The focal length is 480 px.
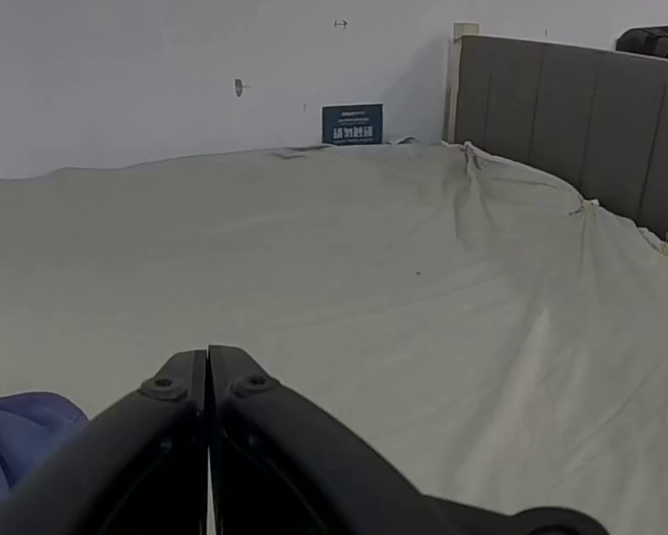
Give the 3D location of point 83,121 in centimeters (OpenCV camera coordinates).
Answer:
(-58.6, -33.0, 99.3)

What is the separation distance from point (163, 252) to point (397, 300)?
0.336 meters

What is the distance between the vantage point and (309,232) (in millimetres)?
761

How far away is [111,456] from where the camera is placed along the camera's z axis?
68 mm

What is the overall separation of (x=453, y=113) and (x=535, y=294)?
748mm

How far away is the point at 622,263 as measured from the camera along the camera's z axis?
0.663 meters

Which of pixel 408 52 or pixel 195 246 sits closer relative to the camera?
pixel 195 246

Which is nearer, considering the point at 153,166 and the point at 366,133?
the point at 153,166

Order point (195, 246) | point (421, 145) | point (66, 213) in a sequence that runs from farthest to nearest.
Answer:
1. point (421, 145)
2. point (66, 213)
3. point (195, 246)

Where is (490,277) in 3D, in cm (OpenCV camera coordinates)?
(21.6, 2.1, 66.1)

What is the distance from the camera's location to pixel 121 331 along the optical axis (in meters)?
0.509

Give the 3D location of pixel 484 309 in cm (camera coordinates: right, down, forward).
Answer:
(18.7, 5.8, 59.8)

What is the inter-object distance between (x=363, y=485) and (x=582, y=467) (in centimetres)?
42.3

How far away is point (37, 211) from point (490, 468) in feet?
2.679

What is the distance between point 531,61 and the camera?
3.049 feet

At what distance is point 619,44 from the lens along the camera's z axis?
925 millimetres

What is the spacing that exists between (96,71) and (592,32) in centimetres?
160.1

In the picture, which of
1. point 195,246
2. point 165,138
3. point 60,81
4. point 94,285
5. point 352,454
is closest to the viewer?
point 352,454

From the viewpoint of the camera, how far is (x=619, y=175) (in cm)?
76.8

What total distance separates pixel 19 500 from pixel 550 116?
1.032 metres

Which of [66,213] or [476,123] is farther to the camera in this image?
[476,123]

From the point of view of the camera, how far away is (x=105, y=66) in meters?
0.955

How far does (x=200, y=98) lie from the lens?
1073 millimetres
